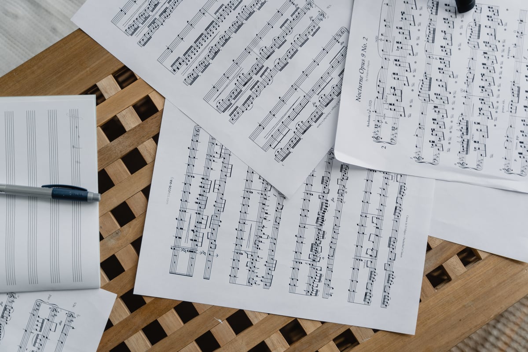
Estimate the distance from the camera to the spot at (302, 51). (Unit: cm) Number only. 60.1
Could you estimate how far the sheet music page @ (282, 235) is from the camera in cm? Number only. 59.7
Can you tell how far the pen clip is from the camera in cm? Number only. 57.8
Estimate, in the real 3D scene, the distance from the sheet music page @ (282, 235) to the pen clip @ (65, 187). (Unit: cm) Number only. 22.5
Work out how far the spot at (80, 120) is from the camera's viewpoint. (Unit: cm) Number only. 58.6
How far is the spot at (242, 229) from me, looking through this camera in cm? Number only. 59.6
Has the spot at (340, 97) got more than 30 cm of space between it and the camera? yes
